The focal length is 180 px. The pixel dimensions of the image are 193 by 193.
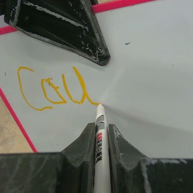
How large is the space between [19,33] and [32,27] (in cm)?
3.5

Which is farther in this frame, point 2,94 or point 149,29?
point 2,94

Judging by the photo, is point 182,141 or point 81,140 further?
point 182,141

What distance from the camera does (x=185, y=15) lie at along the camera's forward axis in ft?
0.435

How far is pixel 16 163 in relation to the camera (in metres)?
0.034

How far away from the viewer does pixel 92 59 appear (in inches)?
6.34

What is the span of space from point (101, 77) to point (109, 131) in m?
0.072

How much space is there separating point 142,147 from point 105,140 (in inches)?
4.42

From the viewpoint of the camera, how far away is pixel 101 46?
5.99 inches

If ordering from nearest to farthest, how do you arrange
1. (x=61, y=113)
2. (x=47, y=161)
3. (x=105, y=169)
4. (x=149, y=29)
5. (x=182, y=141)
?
(x=47, y=161) < (x=105, y=169) < (x=149, y=29) < (x=182, y=141) < (x=61, y=113)

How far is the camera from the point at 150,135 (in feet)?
0.657

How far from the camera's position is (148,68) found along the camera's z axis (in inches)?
6.42

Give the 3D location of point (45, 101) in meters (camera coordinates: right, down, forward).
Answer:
(-0.060, 0.006, 0.215)

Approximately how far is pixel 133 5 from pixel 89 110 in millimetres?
116

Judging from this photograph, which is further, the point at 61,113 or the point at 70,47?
the point at 61,113

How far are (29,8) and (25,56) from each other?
6.0cm

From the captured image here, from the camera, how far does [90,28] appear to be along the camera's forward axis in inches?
5.71

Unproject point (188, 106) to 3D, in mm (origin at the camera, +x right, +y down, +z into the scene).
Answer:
(91, 10, 172)

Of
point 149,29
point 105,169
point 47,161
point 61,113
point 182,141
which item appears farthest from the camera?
point 61,113

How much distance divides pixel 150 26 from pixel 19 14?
0.339 ft

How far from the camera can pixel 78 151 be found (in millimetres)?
87

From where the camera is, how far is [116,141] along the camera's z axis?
10.1 centimetres

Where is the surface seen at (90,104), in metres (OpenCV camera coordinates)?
(-0.006, 0.009, 0.201)
